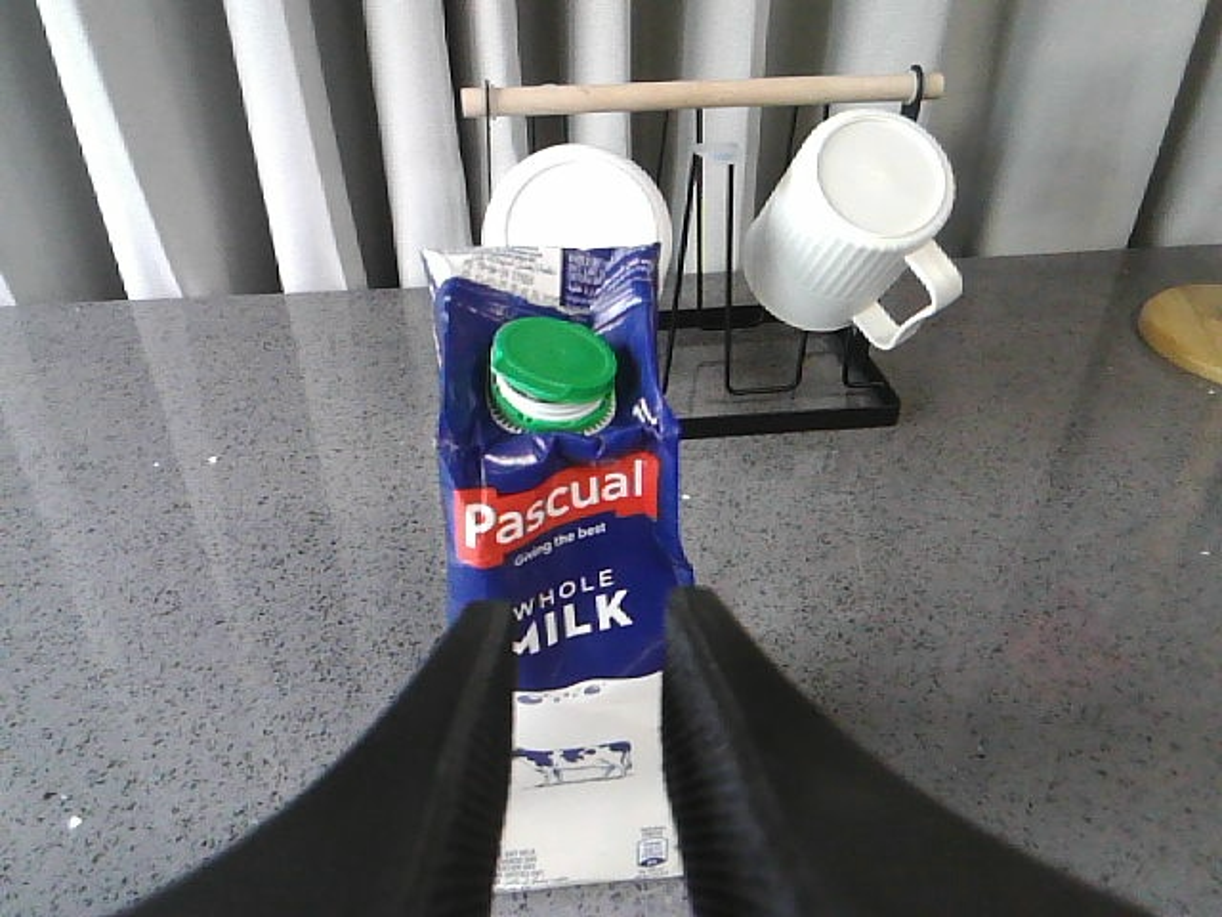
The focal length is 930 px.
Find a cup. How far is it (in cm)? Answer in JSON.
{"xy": [854, 211], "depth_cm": 42.9}
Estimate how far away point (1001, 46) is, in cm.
65.7
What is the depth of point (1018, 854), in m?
0.065
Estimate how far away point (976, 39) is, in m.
0.653
